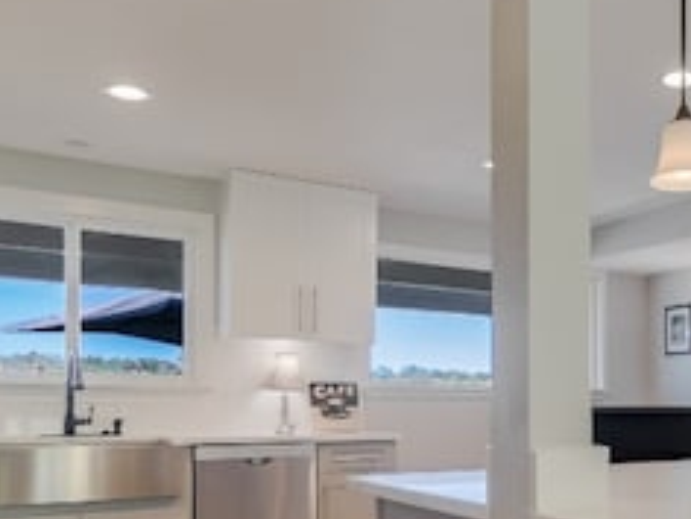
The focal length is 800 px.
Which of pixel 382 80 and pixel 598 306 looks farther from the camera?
pixel 598 306

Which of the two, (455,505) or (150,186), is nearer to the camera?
(455,505)

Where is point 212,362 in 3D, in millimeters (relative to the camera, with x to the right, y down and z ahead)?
(-739, 645, 5213)

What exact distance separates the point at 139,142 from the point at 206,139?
1.23 ft

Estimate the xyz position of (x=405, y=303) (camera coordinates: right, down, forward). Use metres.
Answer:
(0.47, 0.32, 5.97)

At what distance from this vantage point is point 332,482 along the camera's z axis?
4.70 m

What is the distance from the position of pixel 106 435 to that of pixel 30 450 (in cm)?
61

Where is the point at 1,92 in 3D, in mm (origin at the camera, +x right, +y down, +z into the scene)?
(-1373, -663, 4182)

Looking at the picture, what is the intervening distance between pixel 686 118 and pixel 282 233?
348 cm

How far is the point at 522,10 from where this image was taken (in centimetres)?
135

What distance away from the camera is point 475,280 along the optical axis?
6.18 metres

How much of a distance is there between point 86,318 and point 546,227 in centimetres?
420

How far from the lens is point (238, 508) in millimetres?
4499

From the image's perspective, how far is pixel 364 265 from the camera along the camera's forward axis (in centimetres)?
531

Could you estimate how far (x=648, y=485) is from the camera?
1451mm

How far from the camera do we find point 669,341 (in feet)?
20.6

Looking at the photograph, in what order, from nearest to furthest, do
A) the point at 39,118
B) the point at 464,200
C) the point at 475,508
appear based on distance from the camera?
the point at 475,508 → the point at 39,118 → the point at 464,200

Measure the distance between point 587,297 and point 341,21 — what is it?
204 centimetres

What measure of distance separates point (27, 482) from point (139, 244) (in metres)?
1.60

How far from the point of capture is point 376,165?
4.87 metres

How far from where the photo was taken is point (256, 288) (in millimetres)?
5044

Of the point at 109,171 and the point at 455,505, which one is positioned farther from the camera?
the point at 109,171

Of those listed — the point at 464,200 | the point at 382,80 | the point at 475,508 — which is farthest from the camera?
the point at 464,200
